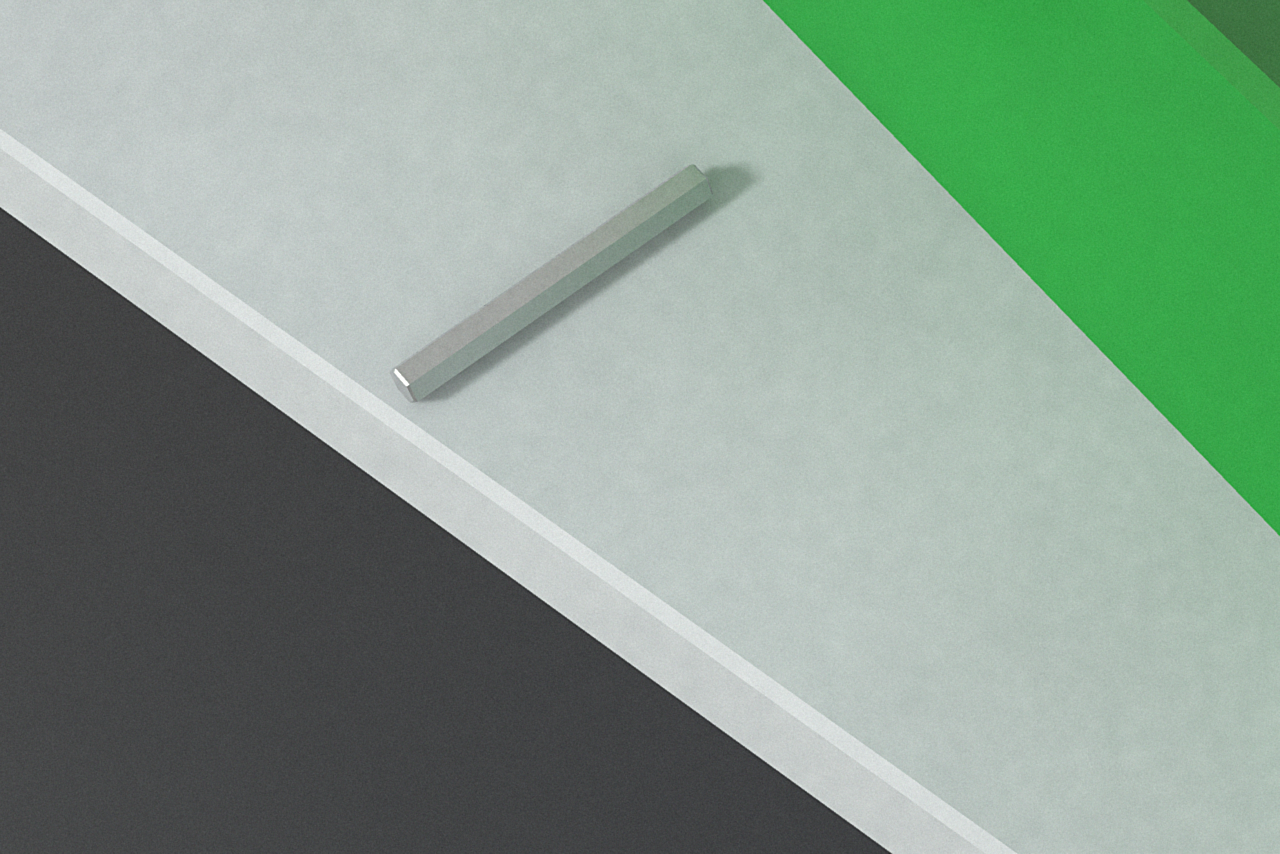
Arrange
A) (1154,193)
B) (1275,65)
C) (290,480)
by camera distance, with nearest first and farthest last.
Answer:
(1154,193) → (1275,65) → (290,480)

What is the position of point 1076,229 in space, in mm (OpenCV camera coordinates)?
(63, -29, 347)

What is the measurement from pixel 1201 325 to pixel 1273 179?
1.53 inches

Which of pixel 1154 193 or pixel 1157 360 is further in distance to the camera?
pixel 1157 360

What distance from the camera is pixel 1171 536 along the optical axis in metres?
0.35

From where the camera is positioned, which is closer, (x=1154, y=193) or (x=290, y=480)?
(x=1154, y=193)

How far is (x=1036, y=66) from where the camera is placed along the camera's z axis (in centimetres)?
33.0

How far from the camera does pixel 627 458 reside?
0.35 m

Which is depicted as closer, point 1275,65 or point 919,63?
point 919,63

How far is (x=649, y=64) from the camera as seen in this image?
38.5 cm

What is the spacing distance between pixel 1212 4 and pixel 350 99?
140 millimetres

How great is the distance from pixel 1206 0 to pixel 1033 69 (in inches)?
2.77

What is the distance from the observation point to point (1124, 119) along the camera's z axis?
319mm

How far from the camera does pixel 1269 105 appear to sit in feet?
0.96

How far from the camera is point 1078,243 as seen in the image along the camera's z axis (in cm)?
34.9

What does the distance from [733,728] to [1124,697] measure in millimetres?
59

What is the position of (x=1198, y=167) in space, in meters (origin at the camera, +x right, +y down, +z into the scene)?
(0.072, -0.034, 0.310)

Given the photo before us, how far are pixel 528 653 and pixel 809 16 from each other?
75.8 centimetres

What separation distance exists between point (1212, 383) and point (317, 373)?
5.20 inches

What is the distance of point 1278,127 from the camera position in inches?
11.45

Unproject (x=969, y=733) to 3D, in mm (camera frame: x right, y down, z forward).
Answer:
(46, 43, 335)

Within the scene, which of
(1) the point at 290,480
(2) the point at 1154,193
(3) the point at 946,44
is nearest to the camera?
(2) the point at 1154,193

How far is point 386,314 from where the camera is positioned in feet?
1.20
